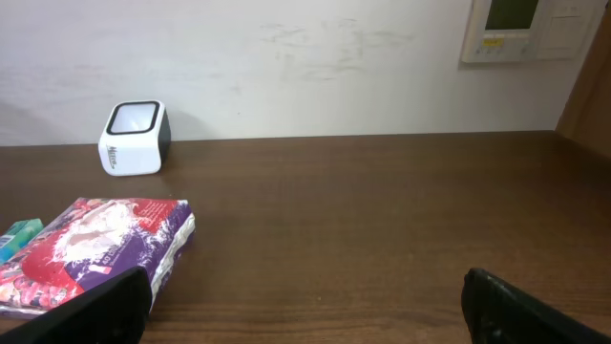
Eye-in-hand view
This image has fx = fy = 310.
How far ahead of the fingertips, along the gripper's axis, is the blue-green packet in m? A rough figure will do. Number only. 0.18
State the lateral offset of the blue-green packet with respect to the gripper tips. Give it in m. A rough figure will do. left 0.28
